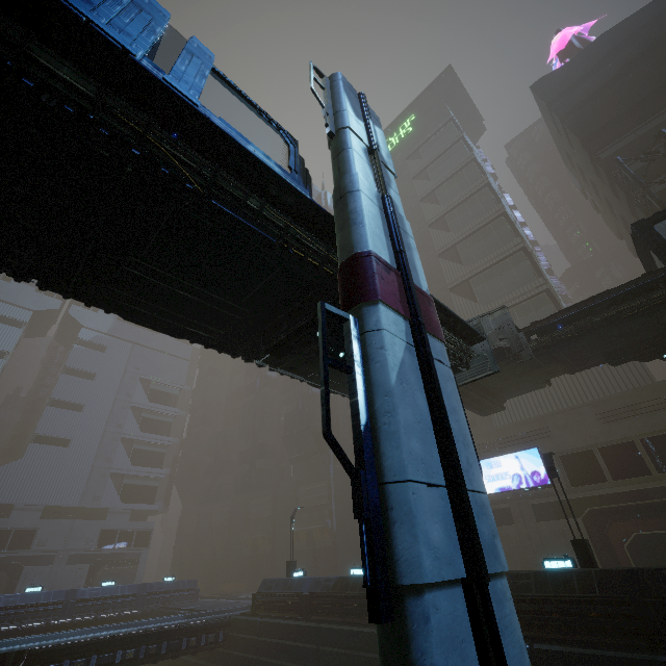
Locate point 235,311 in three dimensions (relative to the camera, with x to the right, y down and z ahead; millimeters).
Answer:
(-2422, -531, 8289)

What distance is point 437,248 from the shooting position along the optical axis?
44.3m

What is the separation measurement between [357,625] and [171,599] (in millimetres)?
27004

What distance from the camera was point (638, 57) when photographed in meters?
29.5

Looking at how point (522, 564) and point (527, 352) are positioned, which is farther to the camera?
point (522, 564)

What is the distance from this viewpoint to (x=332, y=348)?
6.78m

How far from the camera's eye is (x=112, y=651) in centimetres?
2041

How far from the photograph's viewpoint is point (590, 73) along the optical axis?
32.4m

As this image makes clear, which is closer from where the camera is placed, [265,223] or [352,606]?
[265,223]

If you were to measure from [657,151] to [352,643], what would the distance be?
123 ft

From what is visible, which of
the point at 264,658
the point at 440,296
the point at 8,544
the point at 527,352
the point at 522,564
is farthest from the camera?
the point at 8,544

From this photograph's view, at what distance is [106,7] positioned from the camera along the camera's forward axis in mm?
5434

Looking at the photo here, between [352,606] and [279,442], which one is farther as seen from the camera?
[279,442]

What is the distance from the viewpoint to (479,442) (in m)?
33.5

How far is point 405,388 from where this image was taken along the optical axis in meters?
4.41

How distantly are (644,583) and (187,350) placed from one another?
7907 centimetres

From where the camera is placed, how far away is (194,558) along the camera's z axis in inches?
2323

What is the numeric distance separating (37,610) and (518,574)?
38.0m

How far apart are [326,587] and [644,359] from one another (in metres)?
21.9

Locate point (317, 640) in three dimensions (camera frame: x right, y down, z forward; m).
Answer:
(-0.87, 17.68, 19.14)

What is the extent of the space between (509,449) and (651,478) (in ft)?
29.9

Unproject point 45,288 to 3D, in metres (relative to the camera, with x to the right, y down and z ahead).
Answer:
(-6.28, -0.97, 7.27)

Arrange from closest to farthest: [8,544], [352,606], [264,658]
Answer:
[352,606] → [264,658] → [8,544]
